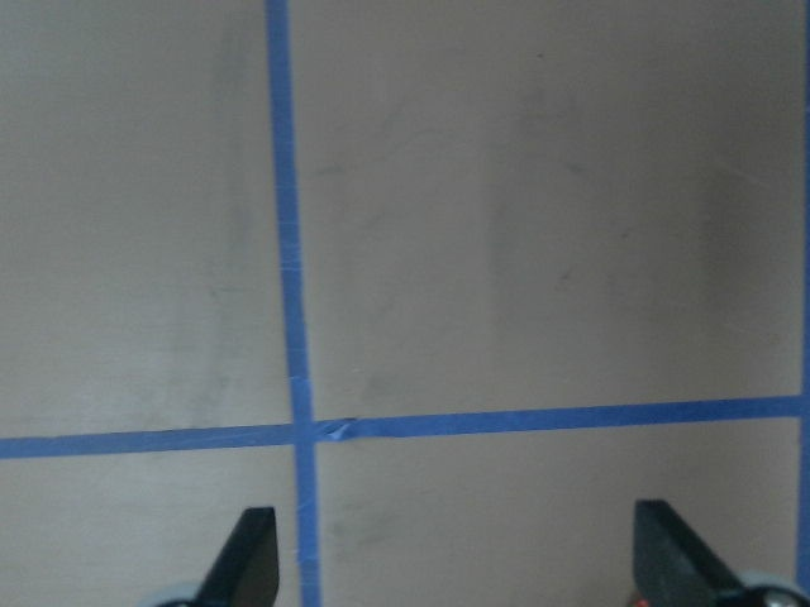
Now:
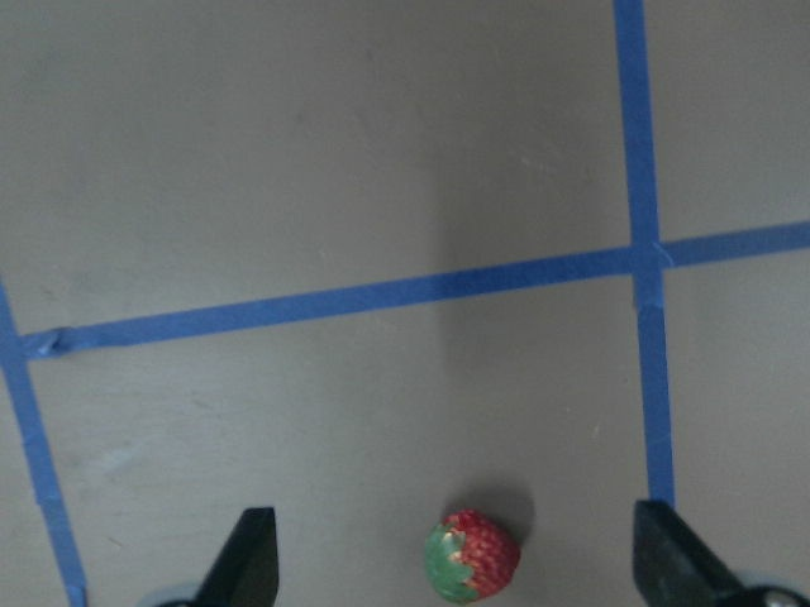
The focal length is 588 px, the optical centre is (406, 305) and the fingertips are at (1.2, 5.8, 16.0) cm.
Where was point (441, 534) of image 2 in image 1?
out of view
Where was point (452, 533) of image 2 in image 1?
out of view
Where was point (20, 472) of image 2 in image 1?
[290, 534]
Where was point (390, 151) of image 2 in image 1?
[630, 307]
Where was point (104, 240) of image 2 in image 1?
[398, 354]
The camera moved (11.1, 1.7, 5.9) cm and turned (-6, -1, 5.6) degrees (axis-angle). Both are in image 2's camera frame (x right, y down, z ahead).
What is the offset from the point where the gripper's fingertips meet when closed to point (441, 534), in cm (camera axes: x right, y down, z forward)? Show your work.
Match in image 1: out of view, so can't triangulate
Estimated depth ≈ 21.7 cm
Right of the camera = (x − centre x) × depth ÷ focal length = (441 − 406) × 21.7 ÷ 588 = 1.3 cm
Down from the camera = (y − centre y) × depth ÷ focal length = (534 − 305) × 21.7 ÷ 588 = 8.5 cm
From the fingertips = (right, down, depth) − fingertips = (1.3, 8.5, 21.7) − (1.2, 5.8, 16.0) = (0.1, 2.7, 5.7) cm
Is that point where the fingertips would close? no
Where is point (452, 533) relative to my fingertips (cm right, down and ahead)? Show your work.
Match in image 1: out of view, so can't triangulate
Estimated depth ≈ 21.5 cm
Right of the camera = (x − centre x) × depth ÷ focal length = (452 − 406) × 21.5 ÷ 588 = 1.7 cm
Down from the camera = (y − centre y) × depth ÷ focal length = (533 − 305) × 21.5 ÷ 588 = 8.3 cm
From the fingertips = (right, down, depth) − fingertips = (1.7, 8.3, 21.5) − (1.2, 5.8, 16.0) = (0.5, 2.5, 5.5) cm
Is that point where the fingertips would close? no
